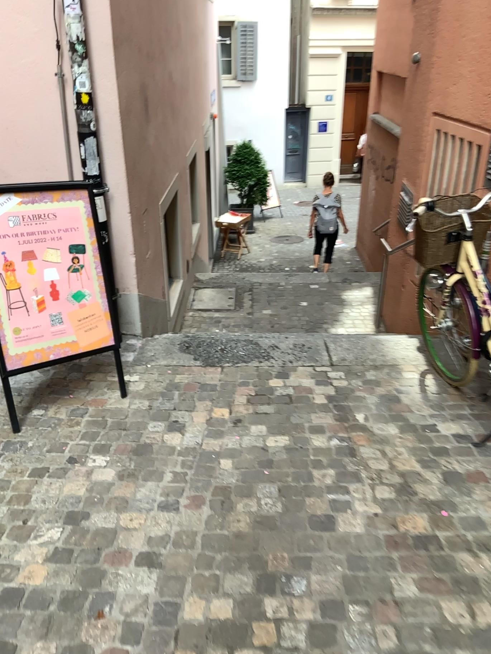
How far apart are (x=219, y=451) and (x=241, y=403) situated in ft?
1.59

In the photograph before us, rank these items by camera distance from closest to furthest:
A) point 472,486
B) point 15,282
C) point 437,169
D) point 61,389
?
point 472,486 < point 15,282 < point 61,389 < point 437,169

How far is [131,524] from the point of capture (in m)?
2.17

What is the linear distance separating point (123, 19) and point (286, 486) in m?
2.78

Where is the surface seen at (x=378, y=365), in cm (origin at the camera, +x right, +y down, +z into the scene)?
(82, 24, 353)

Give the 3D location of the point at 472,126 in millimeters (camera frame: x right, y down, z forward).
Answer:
(1468, -1297, 3710)

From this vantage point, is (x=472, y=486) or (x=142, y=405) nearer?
(x=472, y=486)

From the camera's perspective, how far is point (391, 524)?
217 cm

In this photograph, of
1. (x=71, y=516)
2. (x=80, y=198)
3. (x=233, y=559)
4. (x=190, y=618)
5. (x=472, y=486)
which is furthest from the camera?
(x=80, y=198)

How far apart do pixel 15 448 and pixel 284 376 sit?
1.53 m

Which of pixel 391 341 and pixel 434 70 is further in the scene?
pixel 434 70

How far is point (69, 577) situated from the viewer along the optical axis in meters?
1.92

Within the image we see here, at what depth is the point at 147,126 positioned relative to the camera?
4.00m

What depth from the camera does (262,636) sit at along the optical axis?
1711 millimetres

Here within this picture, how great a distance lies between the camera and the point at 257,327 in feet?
14.9

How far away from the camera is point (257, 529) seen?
84.7 inches

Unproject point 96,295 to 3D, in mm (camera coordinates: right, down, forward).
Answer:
(-786, -164, 3028)

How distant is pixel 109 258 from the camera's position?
327 cm

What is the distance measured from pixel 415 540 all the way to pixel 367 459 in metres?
0.52

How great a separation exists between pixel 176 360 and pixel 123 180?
114 centimetres

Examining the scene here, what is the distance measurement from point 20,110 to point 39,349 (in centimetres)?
143

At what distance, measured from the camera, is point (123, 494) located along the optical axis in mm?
2337

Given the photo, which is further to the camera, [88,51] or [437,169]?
[437,169]
